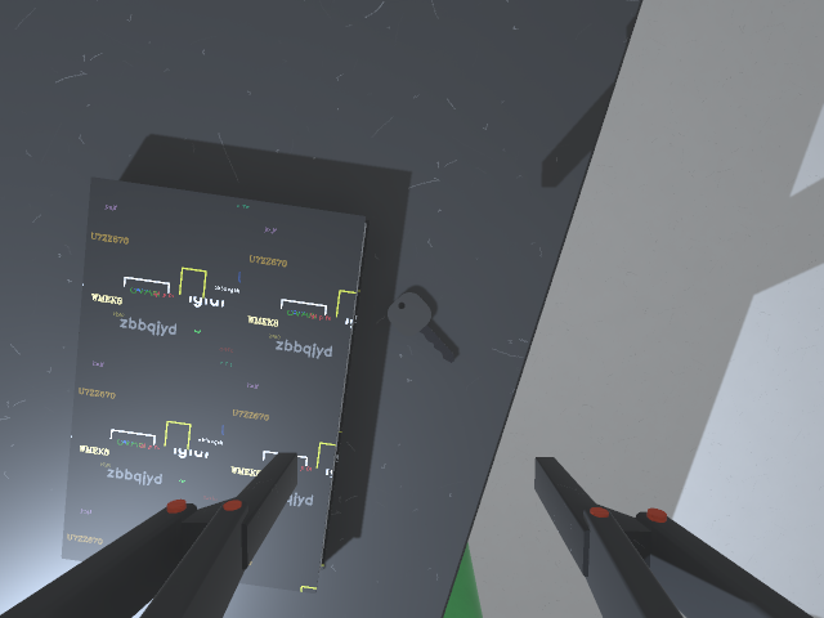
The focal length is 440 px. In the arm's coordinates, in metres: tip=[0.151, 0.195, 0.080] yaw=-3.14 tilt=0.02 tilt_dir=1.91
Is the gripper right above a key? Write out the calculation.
Key: pixel (416, 321)
Going straight down, the gripper lands at: (415, 397)
Offset right in the picture ≈ 0.000 m
Offset up in the picture ≈ 0.044 m
Picture right, in the arm's axes = (cos(yaw), sin(yaw)) = (cos(-3.14), sin(-3.14)) = (-1.000, -0.002)
Picture up, in the arm's axes = (-sin(yaw), cos(yaw)) = (0.002, -1.000)
Move = offset right × picture right + offset up × picture up = 0.000 × (-1.000, -0.002) + 0.044 × (0.002, -1.000) = (0.000, -0.044) m
Target = tip + move = (0.151, 0.195) + (0.000, -0.044) = (0.151, 0.151) m
Length of the move = √(0.000² + (-0.044)²) = 0.044 m
Lined up (within 0.02 m)? 0.044 ≥ 0.02, so no
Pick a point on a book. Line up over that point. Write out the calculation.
Book: pixel (210, 365)
Going straight down, the gripper lands at: (415, 397)
Offset right in the picture ≈ -0.110 m
Offset up in the picture ≈ 0.021 m
Picture right, in the arm's axes = (cos(yaw), sin(yaw)) = (cos(-3.14), sin(-3.14)) = (-1.000, -0.002)
Picture up, in the arm's axes = (-sin(yaw), cos(yaw)) = (0.002, -1.000)
Move = offset right × picture right + offset up × picture up = -0.110 × (-1.000, -0.002) + 0.021 × (0.002, -1.000) = (0.110, -0.021) m
Target = tip + move = (0.151, 0.195) + (0.110, -0.021) = (0.261, 0.174) m
Length of the move = √(0.110² + (-0.021)²) = 0.112 m
Lined up to begin with (within 0.02 m)? 0.112 ≥ 0.02, so no
